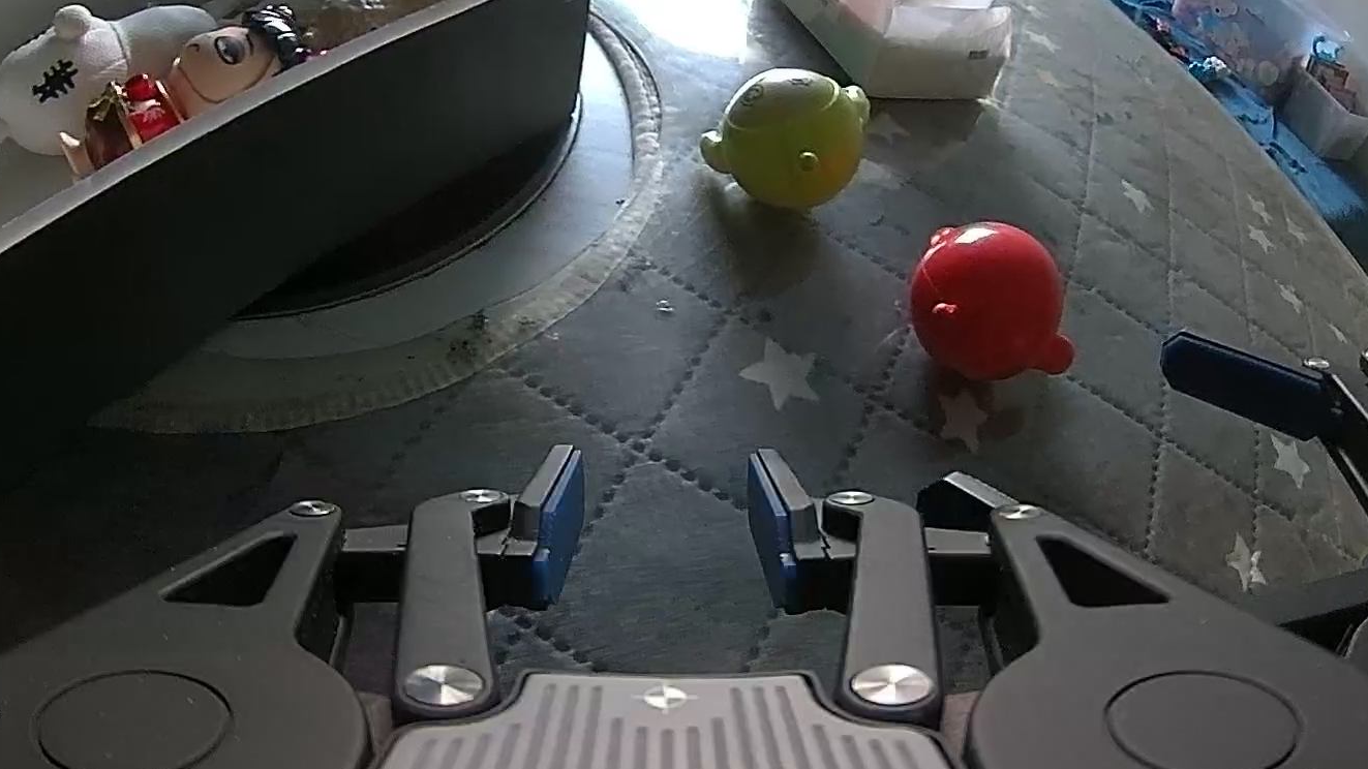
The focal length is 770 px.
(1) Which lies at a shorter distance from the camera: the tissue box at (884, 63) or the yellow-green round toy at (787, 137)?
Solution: The yellow-green round toy.
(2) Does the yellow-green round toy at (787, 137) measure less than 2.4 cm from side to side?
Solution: No.
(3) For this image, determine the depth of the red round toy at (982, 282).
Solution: 21 cm.
